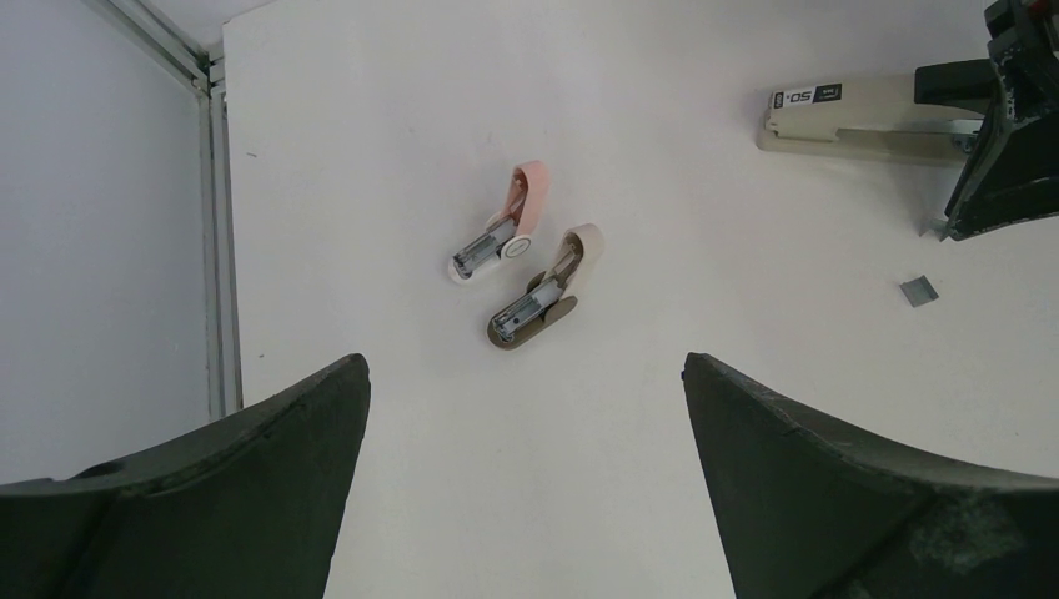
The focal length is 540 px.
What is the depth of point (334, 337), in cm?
41.3
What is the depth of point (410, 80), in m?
0.477
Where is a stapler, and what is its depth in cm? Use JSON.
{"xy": [505, 240], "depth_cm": 38.6}
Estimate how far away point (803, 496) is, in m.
0.085
